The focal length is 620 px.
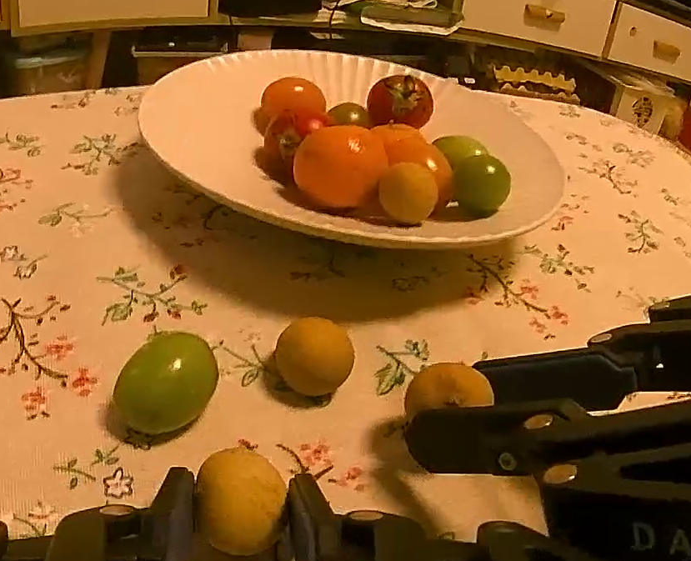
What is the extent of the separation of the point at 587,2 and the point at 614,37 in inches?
5.75

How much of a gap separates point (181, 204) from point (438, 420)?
0.566 ft

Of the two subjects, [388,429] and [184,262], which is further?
[184,262]

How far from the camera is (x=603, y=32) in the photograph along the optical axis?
4.746 ft

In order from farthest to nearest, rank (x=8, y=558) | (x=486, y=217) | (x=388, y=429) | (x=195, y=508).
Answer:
(x=486, y=217)
(x=388, y=429)
(x=195, y=508)
(x=8, y=558)

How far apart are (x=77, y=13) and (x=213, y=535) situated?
1.133 meters

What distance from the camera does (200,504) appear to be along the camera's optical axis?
0.138m

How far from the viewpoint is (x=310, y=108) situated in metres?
0.309

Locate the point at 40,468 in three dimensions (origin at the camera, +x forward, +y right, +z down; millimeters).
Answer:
(163, -90, 55)

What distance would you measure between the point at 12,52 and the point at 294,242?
1.072 metres

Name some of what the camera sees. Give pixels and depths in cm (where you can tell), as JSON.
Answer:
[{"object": "pale yellow round fruit", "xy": [240, 511], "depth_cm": 13.5}, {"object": "green fruit", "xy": [165, 382], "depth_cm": 17.7}, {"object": "white plate", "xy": [201, 165]}]

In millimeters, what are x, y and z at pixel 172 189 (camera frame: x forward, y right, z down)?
(293, -83, -45)

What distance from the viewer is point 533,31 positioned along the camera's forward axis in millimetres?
1379

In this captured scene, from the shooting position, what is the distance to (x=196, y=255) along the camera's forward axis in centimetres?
25.5

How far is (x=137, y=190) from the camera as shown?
287 millimetres

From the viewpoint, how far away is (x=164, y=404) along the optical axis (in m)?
0.176

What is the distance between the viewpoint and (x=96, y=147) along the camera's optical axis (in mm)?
323

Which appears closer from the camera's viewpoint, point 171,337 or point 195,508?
point 195,508
